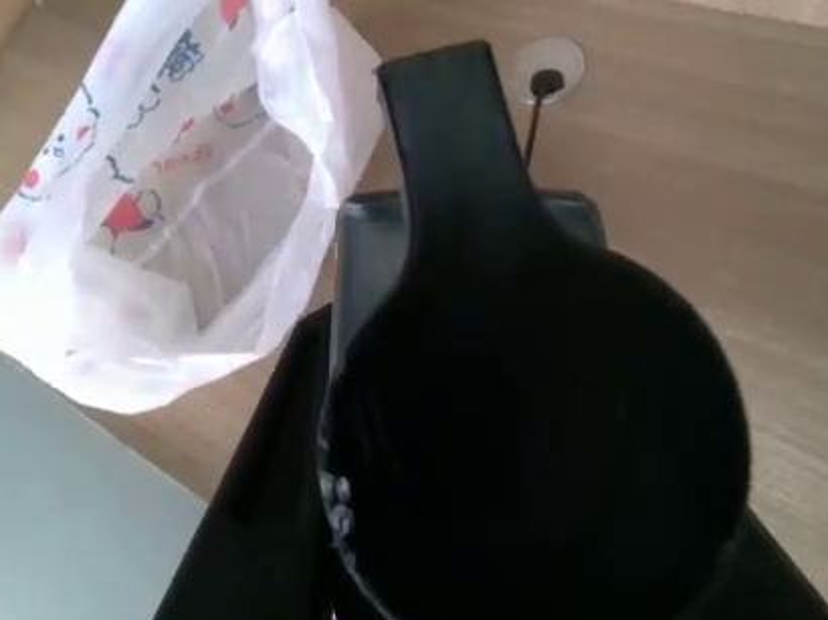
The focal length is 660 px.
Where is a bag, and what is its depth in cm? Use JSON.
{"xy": [156, 249], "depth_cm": 54.3}
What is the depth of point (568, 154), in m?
0.461
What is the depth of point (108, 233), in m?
0.549
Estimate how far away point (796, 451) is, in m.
0.358
